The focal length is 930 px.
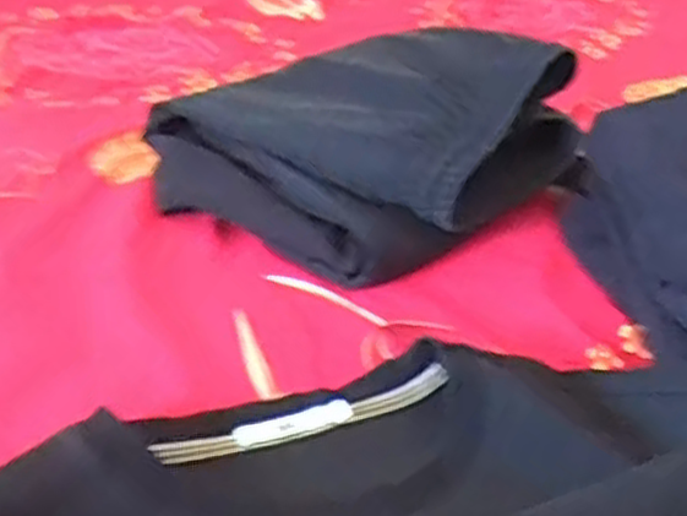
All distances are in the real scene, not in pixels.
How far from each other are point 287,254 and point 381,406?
0.177 meters

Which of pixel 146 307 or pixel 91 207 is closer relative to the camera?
pixel 146 307

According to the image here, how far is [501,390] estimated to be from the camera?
534 mm

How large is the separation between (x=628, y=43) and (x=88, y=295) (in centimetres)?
84.9

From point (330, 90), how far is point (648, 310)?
30.8 cm

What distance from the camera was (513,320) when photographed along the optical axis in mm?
639

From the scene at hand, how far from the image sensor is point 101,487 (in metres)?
0.444

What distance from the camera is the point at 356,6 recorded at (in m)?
1.281

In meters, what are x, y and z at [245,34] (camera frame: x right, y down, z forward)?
(-0.121, -0.276, 1.153)

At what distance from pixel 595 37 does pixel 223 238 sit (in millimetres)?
736

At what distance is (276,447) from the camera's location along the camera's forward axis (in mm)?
501

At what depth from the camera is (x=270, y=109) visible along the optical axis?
734mm

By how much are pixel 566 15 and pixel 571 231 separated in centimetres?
65.6

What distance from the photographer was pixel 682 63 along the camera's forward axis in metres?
1.156

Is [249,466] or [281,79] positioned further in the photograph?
[281,79]

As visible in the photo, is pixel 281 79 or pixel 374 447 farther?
pixel 281 79

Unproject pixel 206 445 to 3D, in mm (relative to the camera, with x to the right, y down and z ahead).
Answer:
(-72, 98, 490)

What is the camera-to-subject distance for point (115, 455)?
1.504 ft

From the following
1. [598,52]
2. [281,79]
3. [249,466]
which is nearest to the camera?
[249,466]

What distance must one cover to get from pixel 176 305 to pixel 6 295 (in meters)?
0.108

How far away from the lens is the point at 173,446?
48.6 cm

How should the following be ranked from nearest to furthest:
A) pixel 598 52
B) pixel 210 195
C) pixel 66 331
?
pixel 66 331 → pixel 210 195 → pixel 598 52

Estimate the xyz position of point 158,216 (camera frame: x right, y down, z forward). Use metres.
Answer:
(-0.139, -0.031, 0.701)
